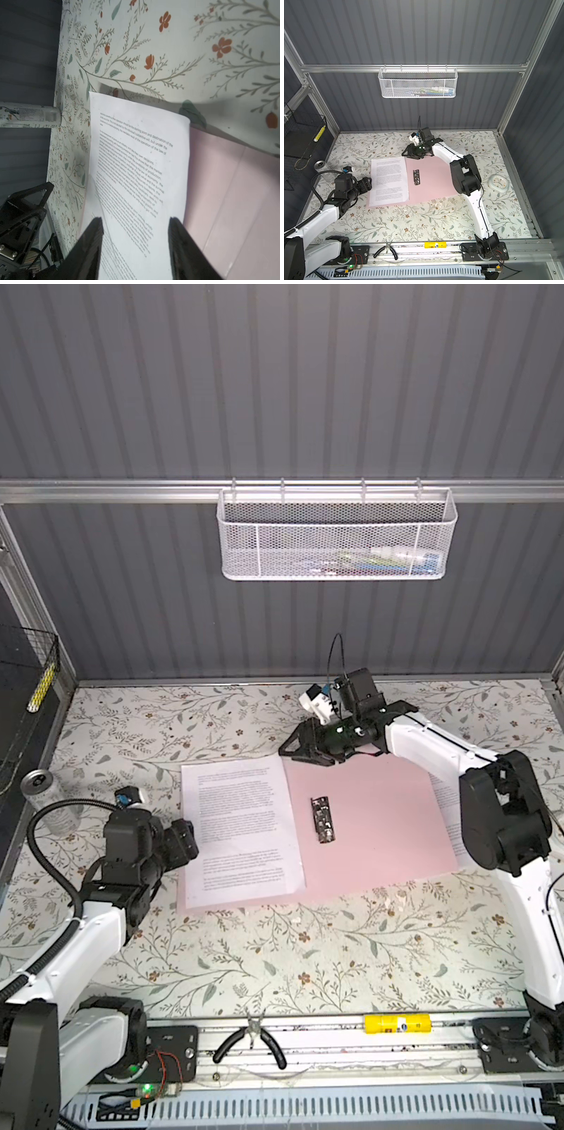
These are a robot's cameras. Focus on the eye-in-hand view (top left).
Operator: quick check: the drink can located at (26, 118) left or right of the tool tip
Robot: Looks like left.
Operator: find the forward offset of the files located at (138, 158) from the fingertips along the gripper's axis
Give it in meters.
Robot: Around 0.102 m forward.
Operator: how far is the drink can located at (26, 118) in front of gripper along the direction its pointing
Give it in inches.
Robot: Close to 11.9 in.
